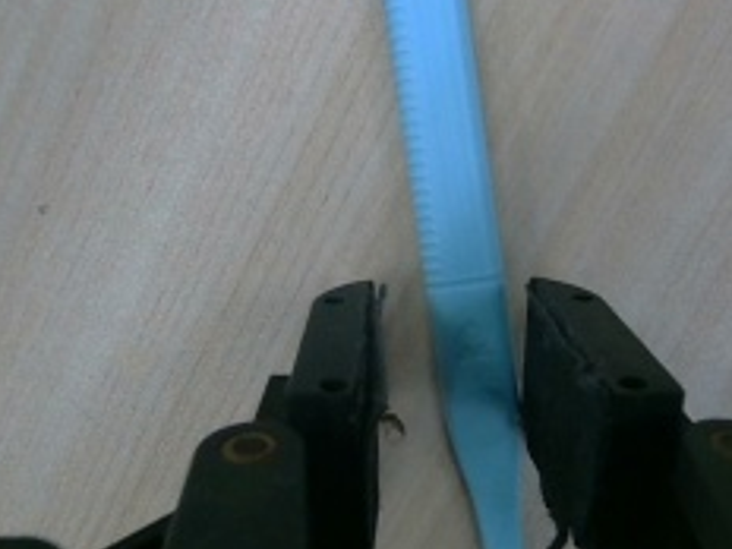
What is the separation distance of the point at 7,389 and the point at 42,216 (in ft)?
0.101

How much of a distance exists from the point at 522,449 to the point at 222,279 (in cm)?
5.5

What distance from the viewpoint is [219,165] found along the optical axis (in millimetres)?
110

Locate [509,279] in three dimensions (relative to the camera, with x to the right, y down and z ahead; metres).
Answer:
(0.024, 0.001, 0.111)

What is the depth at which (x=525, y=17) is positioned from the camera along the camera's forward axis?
4.11 inches

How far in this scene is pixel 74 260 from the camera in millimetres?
114

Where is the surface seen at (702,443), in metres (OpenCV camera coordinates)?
(0.032, 0.016, 0.064)

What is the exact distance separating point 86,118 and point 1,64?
0.015 metres

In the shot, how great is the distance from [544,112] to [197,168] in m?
0.056

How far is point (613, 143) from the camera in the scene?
0.351ft

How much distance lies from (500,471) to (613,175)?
0.164 ft

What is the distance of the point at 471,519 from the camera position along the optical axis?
0.119 metres

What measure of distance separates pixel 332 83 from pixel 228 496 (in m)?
0.068

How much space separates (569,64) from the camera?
10.5 cm

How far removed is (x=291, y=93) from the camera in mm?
108

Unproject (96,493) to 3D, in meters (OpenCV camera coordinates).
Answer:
(-0.047, 0.038, 0.120)

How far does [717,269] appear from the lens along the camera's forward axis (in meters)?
0.110

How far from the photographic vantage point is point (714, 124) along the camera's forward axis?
0.106m
